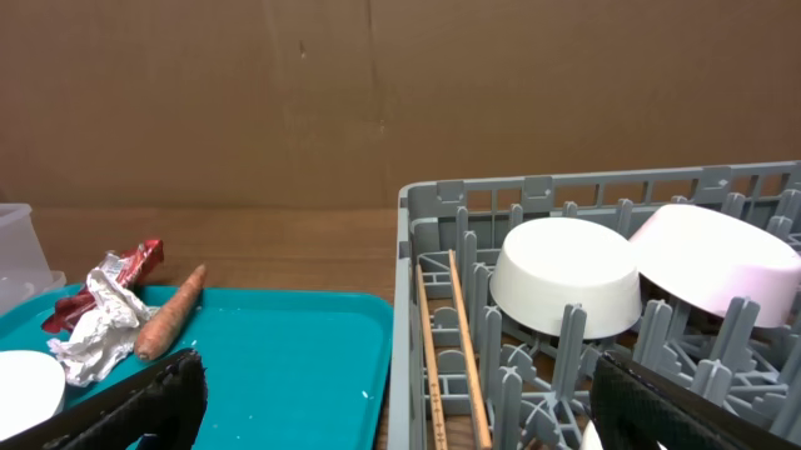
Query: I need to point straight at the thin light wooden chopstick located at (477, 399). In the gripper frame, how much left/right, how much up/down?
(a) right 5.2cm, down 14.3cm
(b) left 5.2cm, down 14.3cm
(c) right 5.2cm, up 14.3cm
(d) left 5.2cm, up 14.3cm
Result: a
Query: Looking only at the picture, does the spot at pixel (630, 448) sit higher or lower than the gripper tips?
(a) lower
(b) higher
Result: a
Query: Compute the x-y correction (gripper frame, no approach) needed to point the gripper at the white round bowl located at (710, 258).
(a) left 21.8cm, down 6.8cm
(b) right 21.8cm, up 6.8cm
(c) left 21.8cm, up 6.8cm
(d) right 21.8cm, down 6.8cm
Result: d
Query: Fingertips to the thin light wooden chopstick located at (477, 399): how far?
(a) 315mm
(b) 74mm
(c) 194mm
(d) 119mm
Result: c
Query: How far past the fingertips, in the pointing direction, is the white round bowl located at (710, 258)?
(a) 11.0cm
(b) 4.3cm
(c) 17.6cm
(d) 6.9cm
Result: c
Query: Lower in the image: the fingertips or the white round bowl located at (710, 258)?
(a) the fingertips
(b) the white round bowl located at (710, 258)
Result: a
